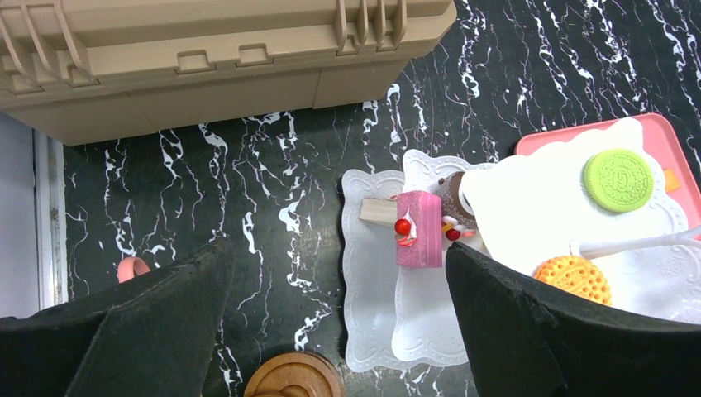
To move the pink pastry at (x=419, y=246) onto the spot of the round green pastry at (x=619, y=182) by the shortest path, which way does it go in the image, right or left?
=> right
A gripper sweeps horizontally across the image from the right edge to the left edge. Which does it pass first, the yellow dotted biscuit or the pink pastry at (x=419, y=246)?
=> the yellow dotted biscuit
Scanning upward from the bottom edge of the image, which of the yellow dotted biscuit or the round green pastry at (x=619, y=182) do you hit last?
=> the round green pastry
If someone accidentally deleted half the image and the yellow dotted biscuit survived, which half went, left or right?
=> left
